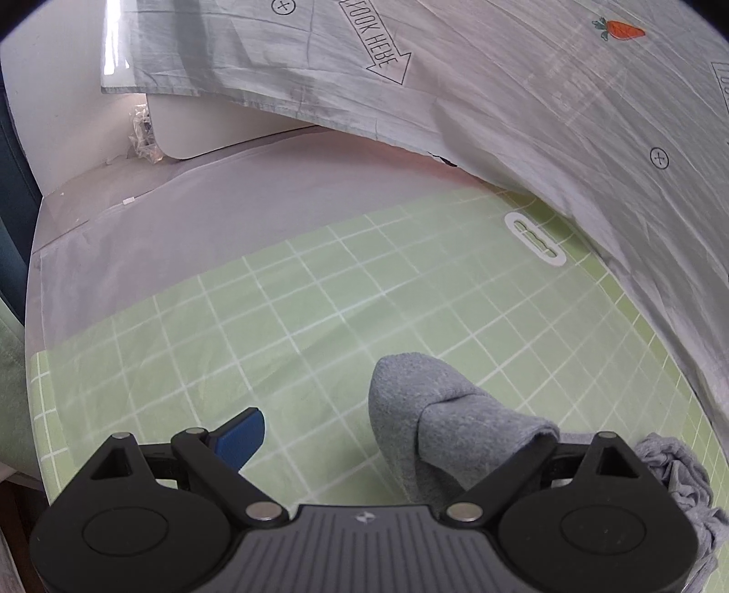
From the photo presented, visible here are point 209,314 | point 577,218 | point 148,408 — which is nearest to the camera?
point 148,408

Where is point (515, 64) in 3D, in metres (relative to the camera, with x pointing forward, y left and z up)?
(0.306, -0.197, 0.348)

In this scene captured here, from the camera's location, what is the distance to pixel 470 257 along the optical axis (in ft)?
1.15

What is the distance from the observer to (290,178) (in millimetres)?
379

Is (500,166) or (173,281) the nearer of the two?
(173,281)

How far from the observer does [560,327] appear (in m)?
0.32

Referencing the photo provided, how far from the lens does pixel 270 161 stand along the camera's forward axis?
39.6cm

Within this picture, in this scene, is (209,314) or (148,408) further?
(209,314)

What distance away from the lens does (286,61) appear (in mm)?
302

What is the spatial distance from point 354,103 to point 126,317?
35.8 cm

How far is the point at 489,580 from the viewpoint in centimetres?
4.1

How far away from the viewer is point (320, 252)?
321 millimetres

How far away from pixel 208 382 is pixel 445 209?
326mm

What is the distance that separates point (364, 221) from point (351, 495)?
269mm

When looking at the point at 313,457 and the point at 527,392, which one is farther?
the point at 527,392

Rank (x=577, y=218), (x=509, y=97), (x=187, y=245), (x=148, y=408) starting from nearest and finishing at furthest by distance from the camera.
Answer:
(x=148, y=408)
(x=187, y=245)
(x=509, y=97)
(x=577, y=218)

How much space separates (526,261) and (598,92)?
26.3 centimetres

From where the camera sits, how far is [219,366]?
9.71 inches

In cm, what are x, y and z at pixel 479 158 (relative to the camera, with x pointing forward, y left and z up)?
(40.2, -15.8, 23.6)

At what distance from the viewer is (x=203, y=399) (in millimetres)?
231

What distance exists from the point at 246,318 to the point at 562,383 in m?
0.29

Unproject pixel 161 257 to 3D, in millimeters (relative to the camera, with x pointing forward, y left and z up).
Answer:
(292, 201, 75)

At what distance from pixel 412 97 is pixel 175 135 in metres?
0.32
